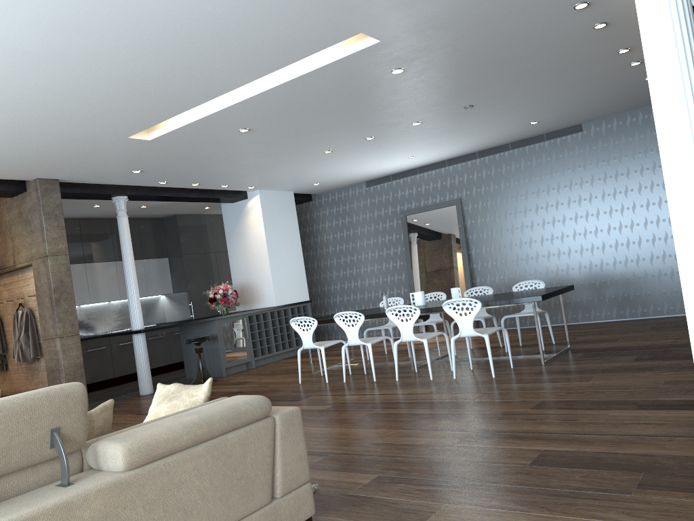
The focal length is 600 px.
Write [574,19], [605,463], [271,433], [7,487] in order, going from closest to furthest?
1. [7,487]
2. [271,433]
3. [605,463]
4. [574,19]

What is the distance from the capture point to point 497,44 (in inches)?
204

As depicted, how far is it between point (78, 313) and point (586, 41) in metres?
9.24

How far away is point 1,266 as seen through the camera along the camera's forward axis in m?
8.06

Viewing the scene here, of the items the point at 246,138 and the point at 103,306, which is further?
the point at 103,306

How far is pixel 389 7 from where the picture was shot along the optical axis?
13.6 ft

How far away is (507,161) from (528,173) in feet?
1.35

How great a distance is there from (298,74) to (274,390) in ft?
12.6

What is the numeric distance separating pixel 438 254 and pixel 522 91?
412 cm

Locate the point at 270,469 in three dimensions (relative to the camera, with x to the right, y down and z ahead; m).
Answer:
(-0.35, 0.97, 2.79)

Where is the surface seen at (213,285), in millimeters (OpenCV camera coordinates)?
(-2746, 507, 12329)

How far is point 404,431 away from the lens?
14.7 feet

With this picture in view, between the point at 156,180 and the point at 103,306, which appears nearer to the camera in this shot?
the point at 156,180

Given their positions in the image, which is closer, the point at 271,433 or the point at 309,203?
the point at 271,433

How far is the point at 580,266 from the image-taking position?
9183 millimetres

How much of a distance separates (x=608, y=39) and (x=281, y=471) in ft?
15.9

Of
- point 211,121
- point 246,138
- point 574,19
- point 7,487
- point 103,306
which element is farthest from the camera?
point 103,306

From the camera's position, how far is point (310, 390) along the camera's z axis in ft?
22.7

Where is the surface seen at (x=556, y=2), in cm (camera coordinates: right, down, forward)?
(157, -193, 450)

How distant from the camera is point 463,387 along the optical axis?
5783 mm

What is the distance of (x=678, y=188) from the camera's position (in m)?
1.96

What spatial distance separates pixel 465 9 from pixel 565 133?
213 inches

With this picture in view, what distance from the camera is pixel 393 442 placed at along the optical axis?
13.9 ft
